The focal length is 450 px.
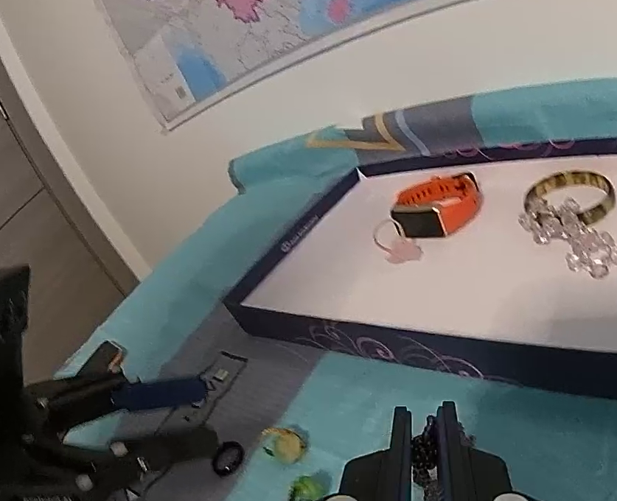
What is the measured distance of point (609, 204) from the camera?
22.9 centimetres

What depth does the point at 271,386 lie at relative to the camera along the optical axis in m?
0.272

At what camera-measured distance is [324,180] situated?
55.7 cm

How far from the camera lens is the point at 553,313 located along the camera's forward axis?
196mm

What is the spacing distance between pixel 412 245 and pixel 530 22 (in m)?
0.229

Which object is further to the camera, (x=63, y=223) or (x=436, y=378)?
(x=63, y=223)

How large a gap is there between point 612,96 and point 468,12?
0.150m

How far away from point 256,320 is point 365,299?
0.253 ft

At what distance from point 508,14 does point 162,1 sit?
20.77 inches

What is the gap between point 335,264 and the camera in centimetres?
34.7

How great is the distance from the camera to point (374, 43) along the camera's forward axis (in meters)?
0.443

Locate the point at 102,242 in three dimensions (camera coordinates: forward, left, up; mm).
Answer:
(1454, 719, 48)

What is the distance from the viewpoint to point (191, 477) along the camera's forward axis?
243 millimetres

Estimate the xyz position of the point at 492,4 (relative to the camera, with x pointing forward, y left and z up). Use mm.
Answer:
(334, -146, 224)

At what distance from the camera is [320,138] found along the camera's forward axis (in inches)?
21.99

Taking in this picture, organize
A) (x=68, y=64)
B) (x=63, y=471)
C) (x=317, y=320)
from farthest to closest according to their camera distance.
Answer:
(x=68, y=64), (x=317, y=320), (x=63, y=471)

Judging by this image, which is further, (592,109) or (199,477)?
(592,109)

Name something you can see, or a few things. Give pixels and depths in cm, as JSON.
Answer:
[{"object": "tray", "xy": [461, 362], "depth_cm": 18.9}]
